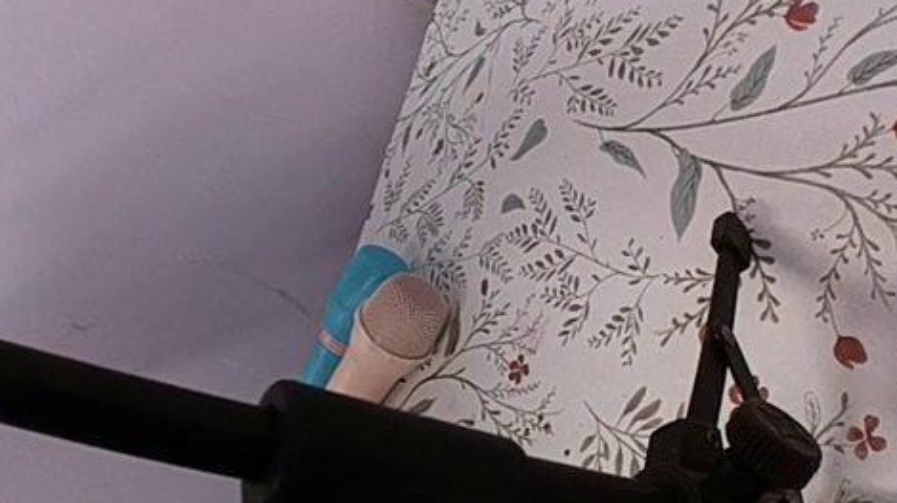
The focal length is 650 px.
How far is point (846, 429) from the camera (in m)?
0.151
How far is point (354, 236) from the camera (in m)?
0.624
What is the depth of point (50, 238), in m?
0.516
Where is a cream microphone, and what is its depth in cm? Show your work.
Position in the image: (398, 326)
Edges: (355, 323), (425, 358)
Size in pixels = √((425 − 355)² + (358 − 323)²) = 78 px
True size ≈ 4.4 cm
Depth = focal length × true size ÷ size in pixels = 650 × 4.4 ÷ 78 = 36.7 cm
